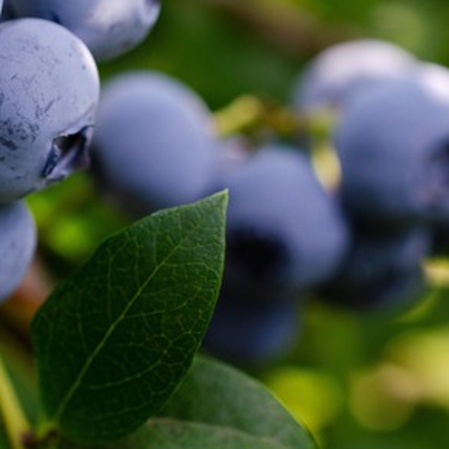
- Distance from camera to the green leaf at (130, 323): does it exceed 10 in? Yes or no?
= no
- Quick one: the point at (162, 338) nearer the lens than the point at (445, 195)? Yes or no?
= yes
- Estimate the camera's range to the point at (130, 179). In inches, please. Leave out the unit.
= 7.9
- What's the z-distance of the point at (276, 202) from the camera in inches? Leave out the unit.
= 7.7
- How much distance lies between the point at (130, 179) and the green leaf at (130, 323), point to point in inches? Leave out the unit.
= 1.9
